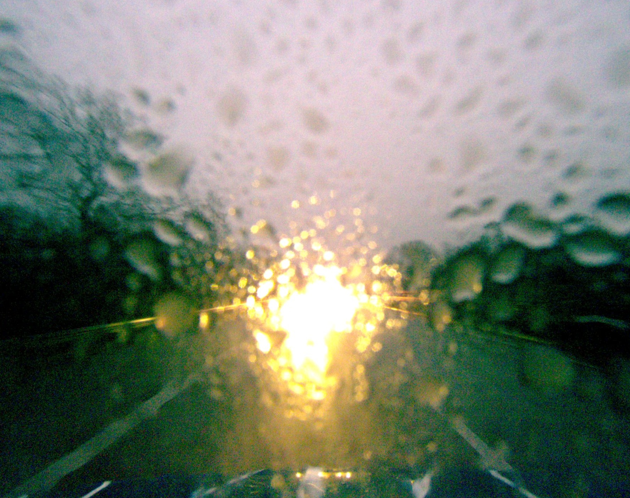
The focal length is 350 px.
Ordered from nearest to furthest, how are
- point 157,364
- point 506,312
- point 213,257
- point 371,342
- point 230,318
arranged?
point 157,364, point 371,342, point 506,312, point 230,318, point 213,257

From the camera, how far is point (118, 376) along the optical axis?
7208mm

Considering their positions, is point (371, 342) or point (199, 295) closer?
point (371, 342)

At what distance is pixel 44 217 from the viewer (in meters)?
26.7

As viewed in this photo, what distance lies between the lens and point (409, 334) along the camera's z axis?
12.1 m

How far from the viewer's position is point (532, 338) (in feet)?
31.4

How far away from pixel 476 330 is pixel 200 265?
5645 cm

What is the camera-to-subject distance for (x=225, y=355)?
9382 millimetres

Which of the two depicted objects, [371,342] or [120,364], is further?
[371,342]

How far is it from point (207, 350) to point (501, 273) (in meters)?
62.6

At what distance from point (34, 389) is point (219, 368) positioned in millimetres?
3438

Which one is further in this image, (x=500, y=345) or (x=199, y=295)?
(x=199, y=295)

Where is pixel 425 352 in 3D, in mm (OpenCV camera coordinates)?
(2884, 2683, 8759)

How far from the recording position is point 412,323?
629 inches

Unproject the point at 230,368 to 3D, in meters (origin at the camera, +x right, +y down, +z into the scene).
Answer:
(-1.89, 2.69, 7.54)

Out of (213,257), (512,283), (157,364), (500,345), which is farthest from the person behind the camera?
(213,257)

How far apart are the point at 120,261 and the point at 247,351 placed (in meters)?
49.3

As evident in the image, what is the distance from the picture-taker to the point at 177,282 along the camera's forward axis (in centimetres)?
2586

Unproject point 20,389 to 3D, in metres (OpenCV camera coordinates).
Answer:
(-5.61, 2.68, 6.36)

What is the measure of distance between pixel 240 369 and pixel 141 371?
2.24m

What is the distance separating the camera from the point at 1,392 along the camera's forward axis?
6.25 metres

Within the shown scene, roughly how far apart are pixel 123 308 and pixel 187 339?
786cm

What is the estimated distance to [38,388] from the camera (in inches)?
254
